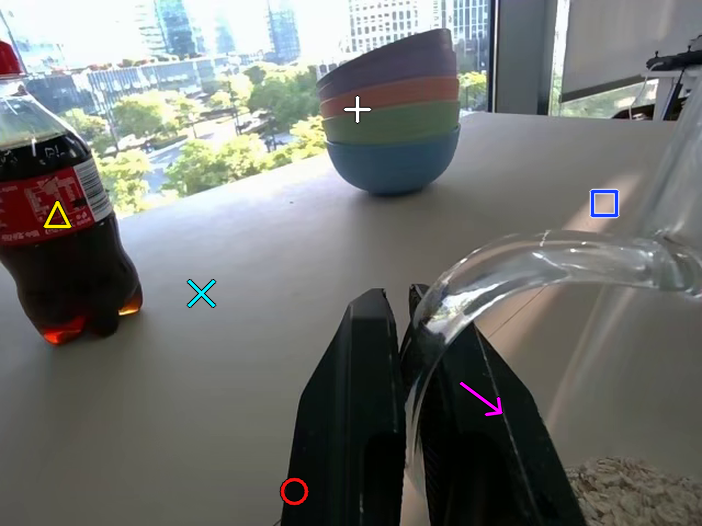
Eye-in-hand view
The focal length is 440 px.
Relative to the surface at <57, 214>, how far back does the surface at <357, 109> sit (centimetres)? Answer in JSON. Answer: {"answer_cm": 13.4}
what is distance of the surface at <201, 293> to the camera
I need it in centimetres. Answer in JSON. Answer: {"answer_cm": 26.3}
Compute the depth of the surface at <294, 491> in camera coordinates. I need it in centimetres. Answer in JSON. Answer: {"answer_cm": 5.7}
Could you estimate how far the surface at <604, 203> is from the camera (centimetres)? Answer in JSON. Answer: {"answer_cm": 31.3}
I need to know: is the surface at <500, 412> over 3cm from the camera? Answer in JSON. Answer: {"answer": true}
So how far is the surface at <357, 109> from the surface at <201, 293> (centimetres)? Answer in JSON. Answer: {"answer_cm": 18.3}
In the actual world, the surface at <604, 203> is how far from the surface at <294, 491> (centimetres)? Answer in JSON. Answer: {"answer_cm": 32.9}
